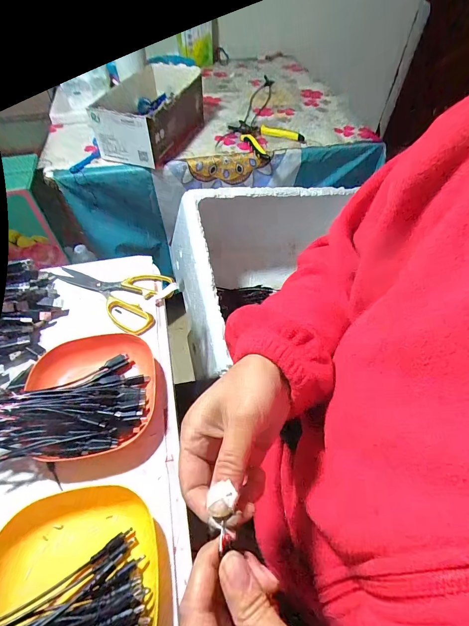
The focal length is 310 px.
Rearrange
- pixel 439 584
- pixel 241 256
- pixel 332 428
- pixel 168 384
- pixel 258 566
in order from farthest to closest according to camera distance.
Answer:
1. pixel 241 256
2. pixel 168 384
3. pixel 332 428
4. pixel 258 566
5. pixel 439 584

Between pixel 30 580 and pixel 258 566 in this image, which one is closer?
pixel 258 566

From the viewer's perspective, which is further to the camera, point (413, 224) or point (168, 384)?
point (168, 384)

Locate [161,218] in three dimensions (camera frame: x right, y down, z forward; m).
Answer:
(-0.164, -0.213, 0.705)

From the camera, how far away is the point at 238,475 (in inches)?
7.95

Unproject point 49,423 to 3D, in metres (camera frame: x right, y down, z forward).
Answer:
(-0.186, 0.111, 0.316)

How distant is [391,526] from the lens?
182 millimetres

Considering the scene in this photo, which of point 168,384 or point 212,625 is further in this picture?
point 168,384

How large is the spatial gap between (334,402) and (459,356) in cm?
10.6

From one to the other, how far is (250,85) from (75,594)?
3.266 ft

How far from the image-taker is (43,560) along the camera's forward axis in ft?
0.911

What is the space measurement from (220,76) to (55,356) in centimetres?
85.9

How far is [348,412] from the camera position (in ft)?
0.796

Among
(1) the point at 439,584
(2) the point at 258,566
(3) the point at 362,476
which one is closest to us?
(1) the point at 439,584

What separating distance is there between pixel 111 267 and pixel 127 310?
93mm

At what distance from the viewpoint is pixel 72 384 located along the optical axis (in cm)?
35.8

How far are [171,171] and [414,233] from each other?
530mm

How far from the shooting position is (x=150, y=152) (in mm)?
583

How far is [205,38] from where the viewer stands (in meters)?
0.761

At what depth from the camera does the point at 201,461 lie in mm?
223

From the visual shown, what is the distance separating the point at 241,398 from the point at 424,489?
0.391ft

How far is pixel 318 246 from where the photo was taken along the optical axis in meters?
0.383

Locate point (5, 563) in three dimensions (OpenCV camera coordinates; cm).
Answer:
(-19.1, 20.9, 26.2)
